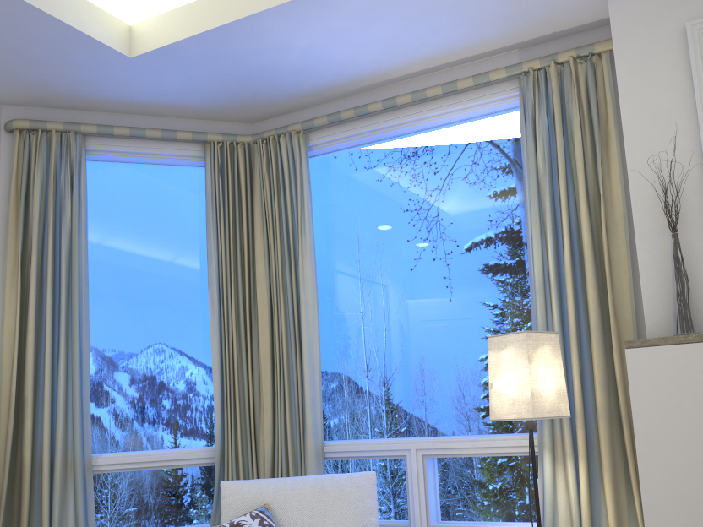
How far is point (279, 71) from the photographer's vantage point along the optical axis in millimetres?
3450

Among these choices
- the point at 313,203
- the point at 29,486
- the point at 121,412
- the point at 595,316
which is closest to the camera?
the point at 595,316

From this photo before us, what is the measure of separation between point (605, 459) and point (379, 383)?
1104 millimetres

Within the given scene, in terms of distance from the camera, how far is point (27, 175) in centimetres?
355

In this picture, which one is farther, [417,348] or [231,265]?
[231,265]

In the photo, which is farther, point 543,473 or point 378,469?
point 378,469

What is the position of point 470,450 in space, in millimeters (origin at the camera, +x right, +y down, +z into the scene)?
(512, 806, 3190)

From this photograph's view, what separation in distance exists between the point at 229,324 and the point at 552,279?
1596 mm

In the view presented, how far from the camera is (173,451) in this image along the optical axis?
3.56 meters

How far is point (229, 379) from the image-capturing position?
3.66 meters

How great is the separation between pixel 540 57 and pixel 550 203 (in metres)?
0.64

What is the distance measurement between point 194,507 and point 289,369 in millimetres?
792

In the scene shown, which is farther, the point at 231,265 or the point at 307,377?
the point at 231,265

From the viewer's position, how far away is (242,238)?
12.6 ft

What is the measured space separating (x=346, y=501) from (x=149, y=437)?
3.86ft

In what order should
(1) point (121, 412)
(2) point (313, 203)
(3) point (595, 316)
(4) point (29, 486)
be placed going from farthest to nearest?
(2) point (313, 203) → (1) point (121, 412) → (4) point (29, 486) → (3) point (595, 316)

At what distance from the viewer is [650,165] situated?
264cm

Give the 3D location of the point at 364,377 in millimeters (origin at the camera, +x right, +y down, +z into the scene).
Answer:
(63, 544, 3560)

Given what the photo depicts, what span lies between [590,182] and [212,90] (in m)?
1.80

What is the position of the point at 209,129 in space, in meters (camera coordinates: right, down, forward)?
(-0.74, -0.70, 3.94)

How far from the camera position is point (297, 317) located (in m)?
3.66

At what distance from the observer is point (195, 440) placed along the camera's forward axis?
3658mm

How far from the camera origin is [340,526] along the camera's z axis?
2.87 m
